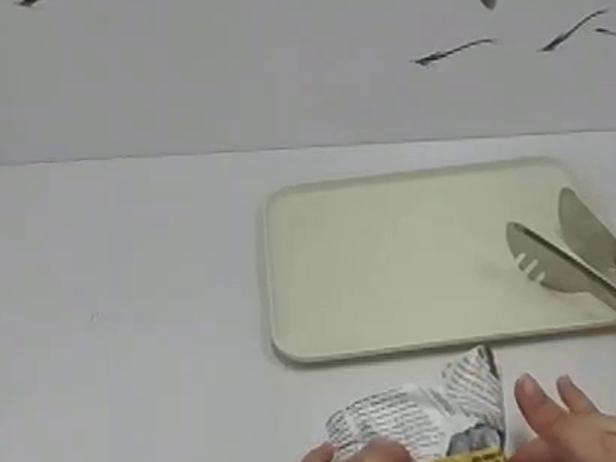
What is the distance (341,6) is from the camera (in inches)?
29.58

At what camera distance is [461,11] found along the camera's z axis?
29.73 inches

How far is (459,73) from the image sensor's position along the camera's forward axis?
2.601 ft

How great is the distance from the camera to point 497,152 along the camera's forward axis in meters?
0.815

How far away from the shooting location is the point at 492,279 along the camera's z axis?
67.8 cm

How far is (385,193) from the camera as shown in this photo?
0.775 meters
